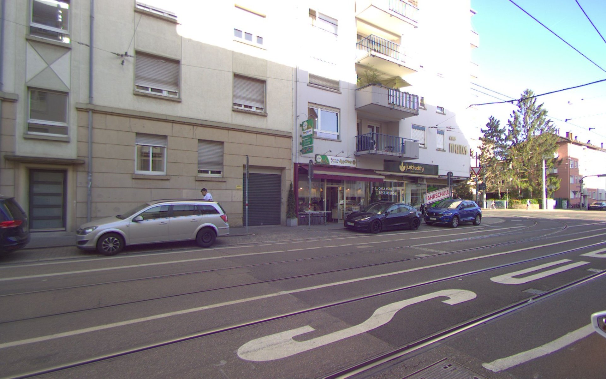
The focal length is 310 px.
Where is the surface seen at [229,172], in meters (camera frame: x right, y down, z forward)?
(-3.60, -0.88, 14.77)

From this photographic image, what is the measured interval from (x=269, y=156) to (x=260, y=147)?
0.64 m

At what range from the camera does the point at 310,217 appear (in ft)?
58.7

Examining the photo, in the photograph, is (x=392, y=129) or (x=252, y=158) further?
(x=392, y=129)

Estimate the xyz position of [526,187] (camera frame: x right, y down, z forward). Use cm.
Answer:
(3883, -68, 5456)

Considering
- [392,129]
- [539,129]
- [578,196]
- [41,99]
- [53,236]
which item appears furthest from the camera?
[578,196]

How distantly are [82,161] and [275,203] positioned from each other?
8502 mm

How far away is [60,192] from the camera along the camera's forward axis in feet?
38.2

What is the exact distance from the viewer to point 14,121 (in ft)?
34.8

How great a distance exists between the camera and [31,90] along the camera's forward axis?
12.8 meters

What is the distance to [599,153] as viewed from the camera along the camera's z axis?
69037 millimetres

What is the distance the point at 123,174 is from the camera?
40.5 feet

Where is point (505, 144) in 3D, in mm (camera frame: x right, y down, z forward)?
(37890, -8651, 58856)

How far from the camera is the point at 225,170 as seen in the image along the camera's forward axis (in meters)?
14.7

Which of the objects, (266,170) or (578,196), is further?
(578,196)

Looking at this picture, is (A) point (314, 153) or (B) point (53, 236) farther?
(A) point (314, 153)

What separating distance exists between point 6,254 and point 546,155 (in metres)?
66.4

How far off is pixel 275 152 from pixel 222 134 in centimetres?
286

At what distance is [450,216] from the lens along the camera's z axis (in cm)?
1774

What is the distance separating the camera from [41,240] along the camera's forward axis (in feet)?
32.3

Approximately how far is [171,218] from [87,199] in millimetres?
4476

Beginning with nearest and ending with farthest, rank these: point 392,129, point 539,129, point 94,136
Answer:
point 94,136 < point 392,129 < point 539,129

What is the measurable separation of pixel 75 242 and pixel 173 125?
250 inches
